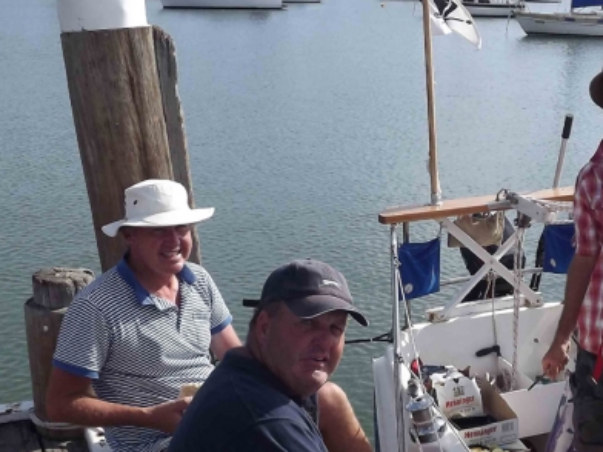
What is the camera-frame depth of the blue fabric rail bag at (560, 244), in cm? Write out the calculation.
Edge pixels: (558, 223), (558, 273)
Physical size across the view ~ 32.7 cm
Apparent size = 273 - 223 = 50 px
Focal length ~ 880 px
Depth = focal length * physical size / apparent size = 880 * 32.7 / 50 = 575.5 cm
